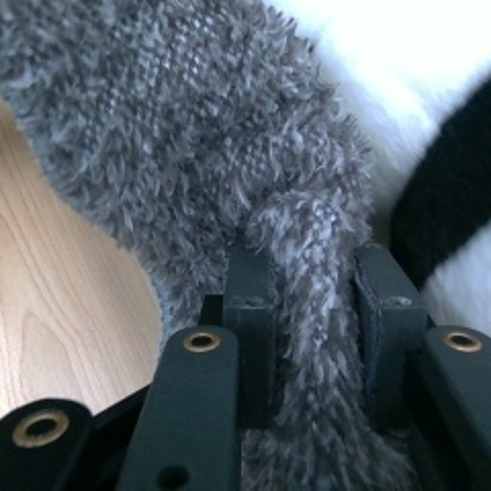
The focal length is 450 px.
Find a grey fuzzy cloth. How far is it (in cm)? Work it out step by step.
Location: (199, 148)
Edge pixels: (141, 263), (355, 129)
Span in pixels = sqrt((355 - 141)**2 + (263 - 129)**2) = 252 px
Real span ~ 5.8 cm
Depth = focal length * real span / span in pixels = 450 * 5.8 / 252 = 10.4 cm
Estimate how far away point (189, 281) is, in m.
0.105
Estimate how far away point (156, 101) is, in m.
0.095
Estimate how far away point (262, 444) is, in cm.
7.8
